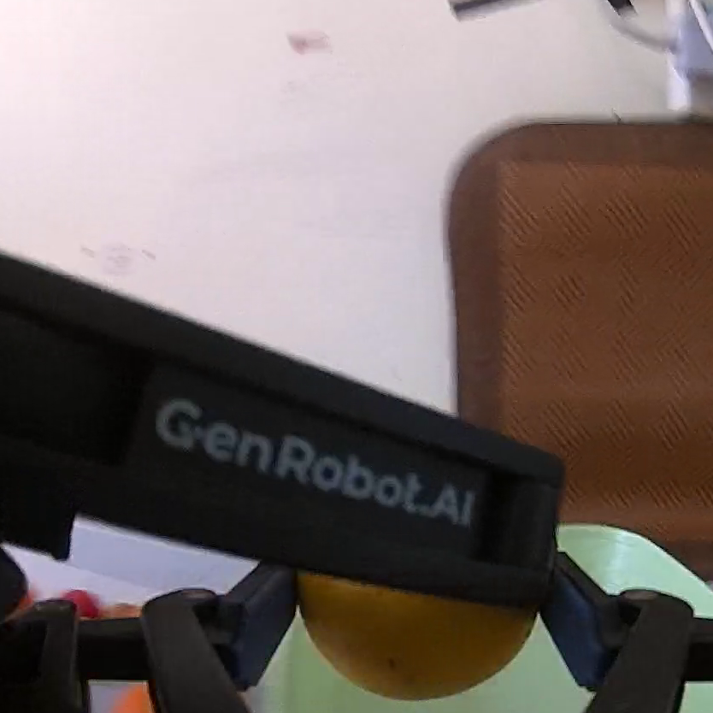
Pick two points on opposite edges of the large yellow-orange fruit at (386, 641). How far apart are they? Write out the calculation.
Real size ≈ 4.1 cm
Opposite edges: (306, 628), (509, 662)
Size in pixels = √((509 − 306)² + (662 − 628)²) = 206 px
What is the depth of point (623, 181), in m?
0.40
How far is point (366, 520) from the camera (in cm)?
8.9
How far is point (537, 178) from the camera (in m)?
0.41
